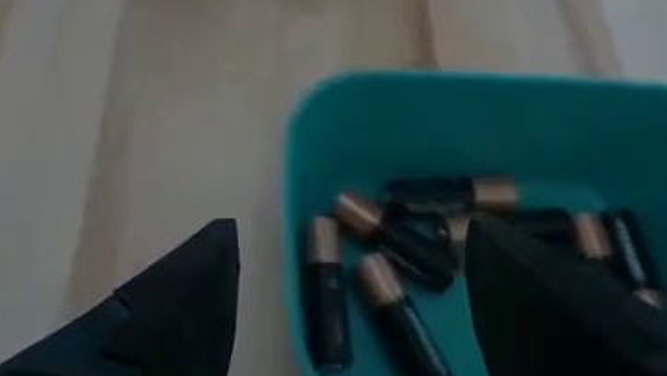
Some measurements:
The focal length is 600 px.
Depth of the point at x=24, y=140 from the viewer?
About 21.4 centimetres
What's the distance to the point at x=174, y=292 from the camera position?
About 7.6 centimetres
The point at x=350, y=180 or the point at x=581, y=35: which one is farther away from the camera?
The point at x=581, y=35
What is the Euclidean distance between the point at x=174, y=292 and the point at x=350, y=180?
About 14.8 centimetres
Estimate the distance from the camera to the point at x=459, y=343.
About 21.4 centimetres
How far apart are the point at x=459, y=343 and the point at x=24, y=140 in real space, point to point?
About 17.3 centimetres
